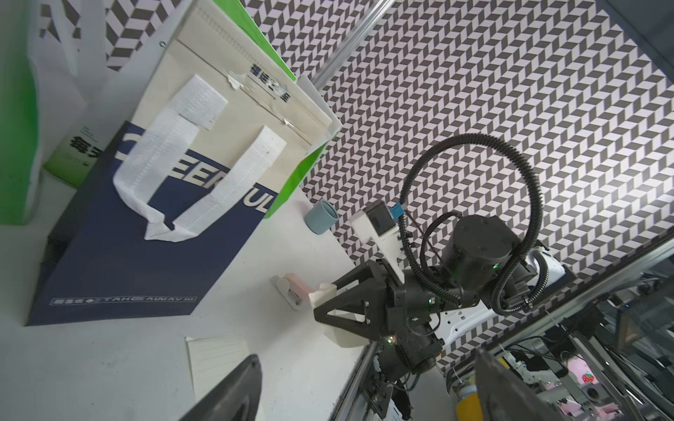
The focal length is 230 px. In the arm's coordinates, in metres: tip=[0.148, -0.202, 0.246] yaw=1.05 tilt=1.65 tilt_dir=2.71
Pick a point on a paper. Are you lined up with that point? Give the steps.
Paper: at (216, 354)
Where the gripper would land if lowered straight down: below the image
Error right in the image ≈ -0.006 m
Error up in the image ≈ 0.145 m
Image right, in the arm's axes = (cos(yaw), sin(yaw)) = (cos(1.05), sin(1.05)) = (0.498, 0.867)
Image up, in the arm's axes = (-sin(yaw), cos(yaw)) = (-0.867, 0.498)
Move = error right × image right + error up × image up = -0.006 × (0.498, 0.867) + 0.145 × (-0.867, 0.498) = (-0.129, 0.067) m
New position = tip + move = (0.148, -0.202) + (-0.129, 0.067) = (0.019, -0.135) m
Length of the move = √((-0.129)² + 0.067²) = 0.145 m
Lined up (within 0.02 m)? 0.145 ≥ 0.02, so no
